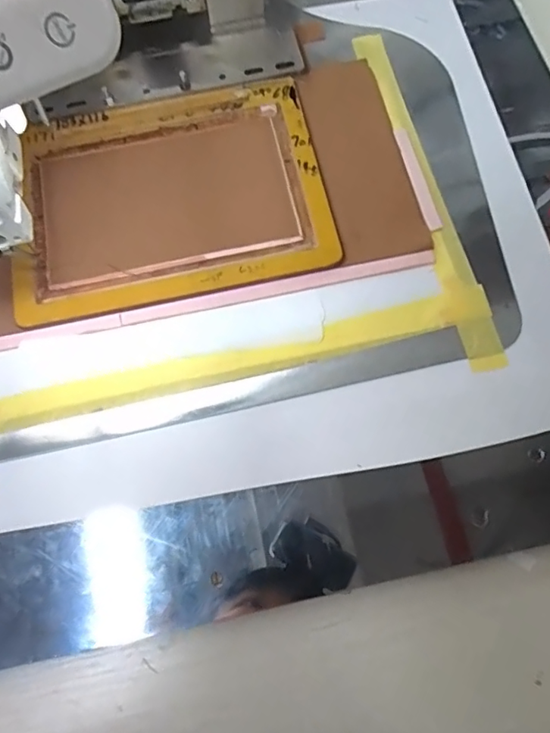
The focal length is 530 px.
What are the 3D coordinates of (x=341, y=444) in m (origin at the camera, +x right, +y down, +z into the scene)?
(0.042, 0.049, 0.331)

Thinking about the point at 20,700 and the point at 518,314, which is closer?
the point at 20,700

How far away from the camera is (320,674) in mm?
301

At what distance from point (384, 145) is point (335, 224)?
3.14 inches

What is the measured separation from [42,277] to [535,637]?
0.393 metres

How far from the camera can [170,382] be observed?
0.348 metres

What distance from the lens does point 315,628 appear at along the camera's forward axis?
30.8 centimetres

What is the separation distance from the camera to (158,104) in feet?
1.342

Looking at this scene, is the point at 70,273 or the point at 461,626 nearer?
the point at 461,626

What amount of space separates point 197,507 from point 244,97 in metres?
0.310

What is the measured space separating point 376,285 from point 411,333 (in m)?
0.042

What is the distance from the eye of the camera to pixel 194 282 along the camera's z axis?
14.33 inches

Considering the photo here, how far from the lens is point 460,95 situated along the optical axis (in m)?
0.416

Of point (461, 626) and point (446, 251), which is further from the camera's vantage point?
point (446, 251)

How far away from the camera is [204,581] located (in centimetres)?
31.5

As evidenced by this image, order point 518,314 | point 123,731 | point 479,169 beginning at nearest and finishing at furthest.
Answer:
point 123,731 < point 518,314 < point 479,169

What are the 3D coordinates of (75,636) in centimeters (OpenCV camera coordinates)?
(-11.5, 15.6, 30.7)

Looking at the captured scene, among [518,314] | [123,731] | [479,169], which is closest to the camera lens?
[123,731]

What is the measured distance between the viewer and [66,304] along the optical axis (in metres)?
0.367

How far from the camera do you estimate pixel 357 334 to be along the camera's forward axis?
0.354 metres

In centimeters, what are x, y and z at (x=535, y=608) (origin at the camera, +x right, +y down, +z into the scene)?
(15.6, 14.4, 31.5)

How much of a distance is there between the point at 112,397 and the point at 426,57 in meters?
0.368

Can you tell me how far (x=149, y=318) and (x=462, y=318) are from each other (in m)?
0.212
